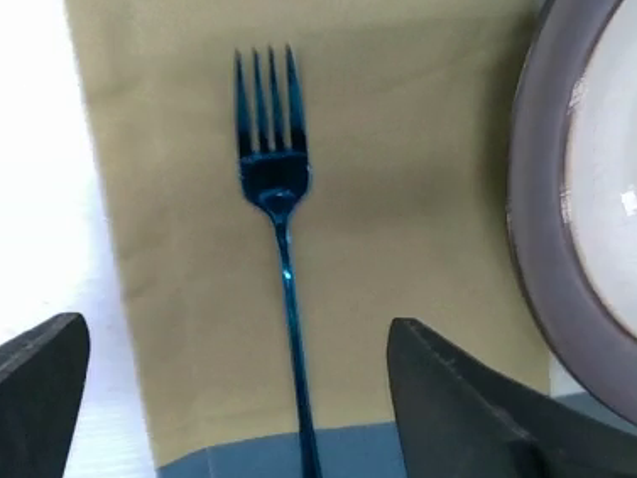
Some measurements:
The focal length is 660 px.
How distant is the surface at column 179, row 115 from the surface at column 504, row 343? (in millimetres) A rough figure will do.
148 mm
Range to the surface at column 179, row 115? (in millimetres) A rough figure will do.
218 mm
Seen from the camera, which is farther off, the surface at column 504, row 343 or the surface at column 558, row 448?
the surface at column 504, row 343
does the surface at column 411, row 119 exceed 100 mm in distance from the camera
True or false?
true
